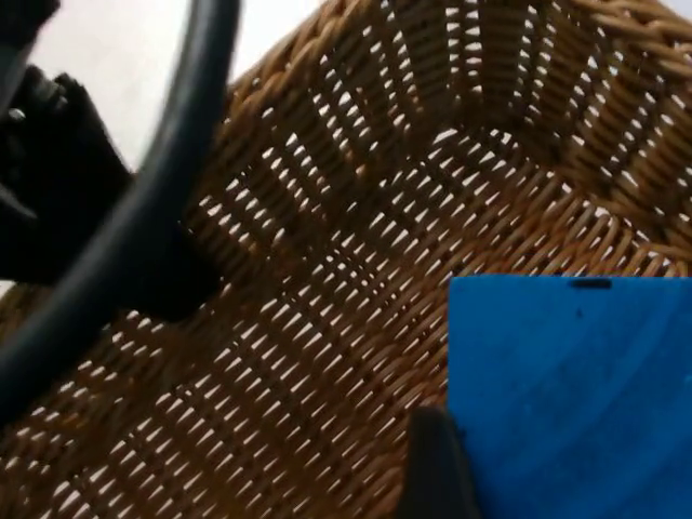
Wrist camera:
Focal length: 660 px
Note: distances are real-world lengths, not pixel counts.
distance from point <367, 248> to point <563, 163> is roughly 9.0 cm
Point <204, 377> has a depth from the camera of 28.5 cm.
Relative to the camera, point <367, 248> is deeper than point <417, 497> by 20.6 cm.
